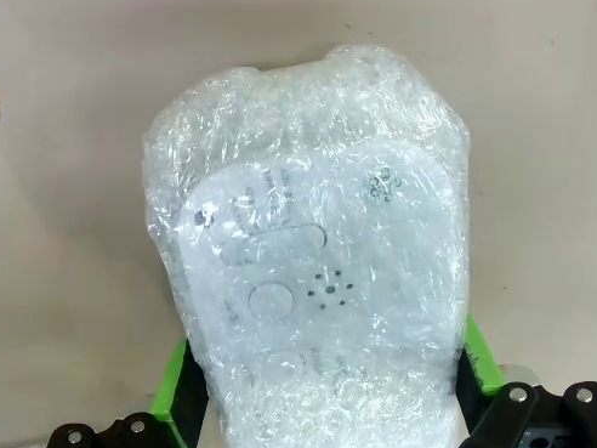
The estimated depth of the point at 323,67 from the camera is 0.105 m.
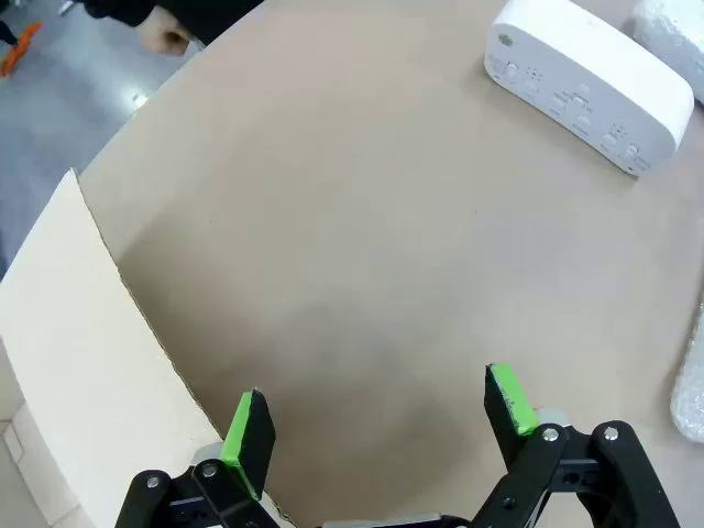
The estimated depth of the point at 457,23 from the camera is 0.263 m.
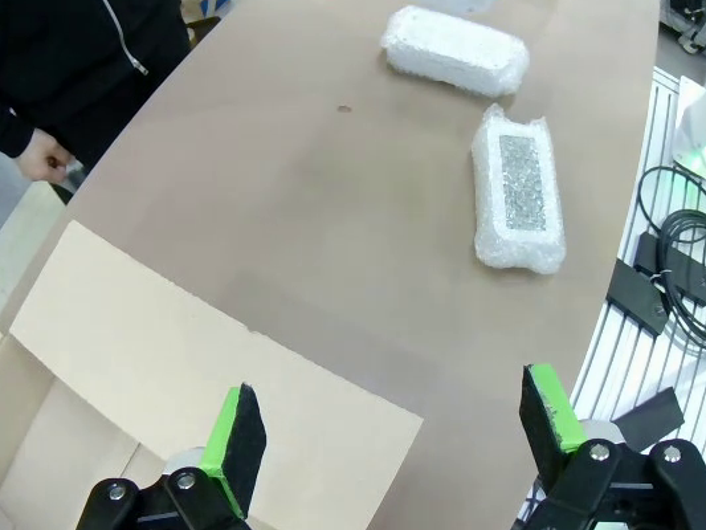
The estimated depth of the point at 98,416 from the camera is 0.440 m.
